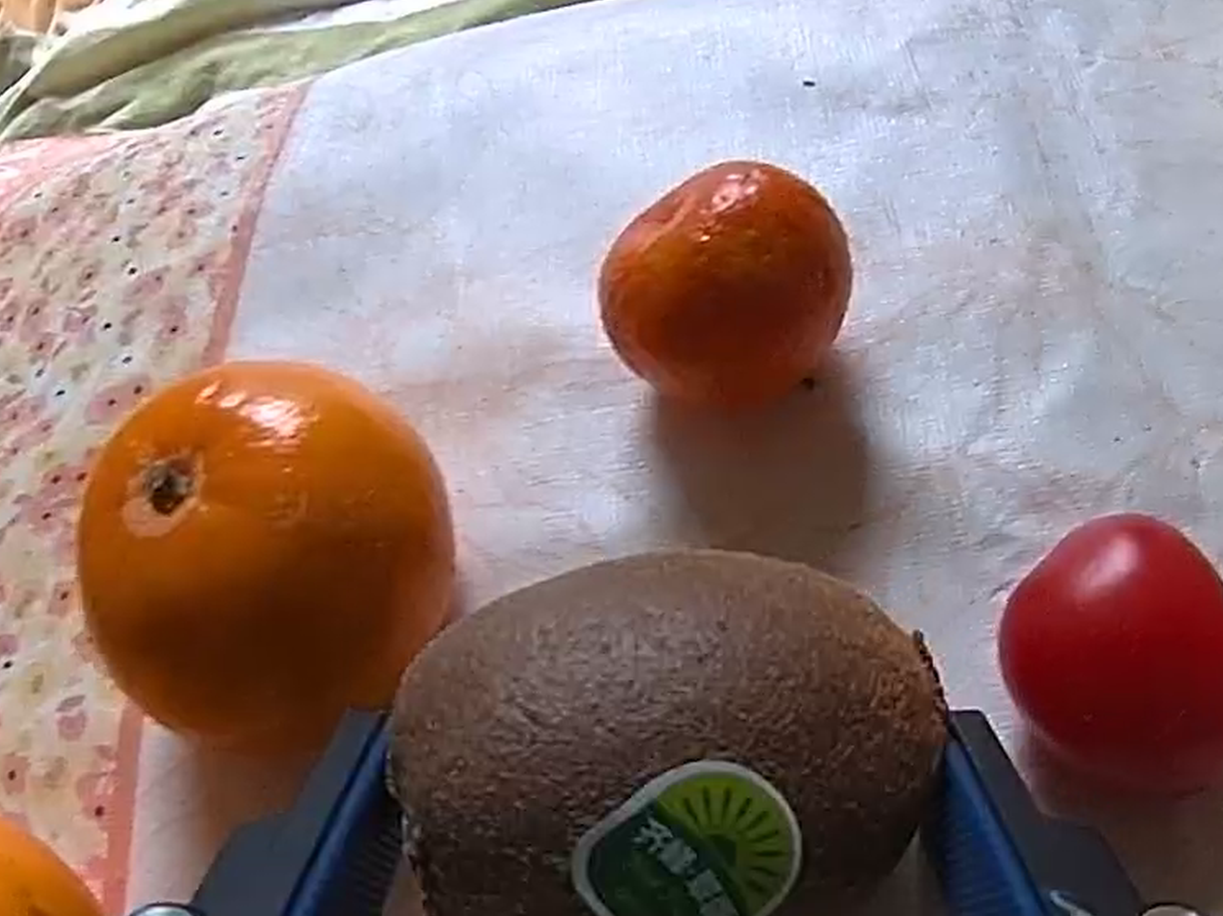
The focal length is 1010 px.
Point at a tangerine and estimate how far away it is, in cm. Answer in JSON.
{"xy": [725, 284], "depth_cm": 13.6}
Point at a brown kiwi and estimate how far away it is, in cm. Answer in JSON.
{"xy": [543, 720], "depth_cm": 9.5}
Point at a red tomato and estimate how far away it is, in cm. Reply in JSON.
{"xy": [1127, 654], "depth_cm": 10.3}
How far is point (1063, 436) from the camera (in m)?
0.143
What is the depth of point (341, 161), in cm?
21.6
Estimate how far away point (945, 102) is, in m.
0.183
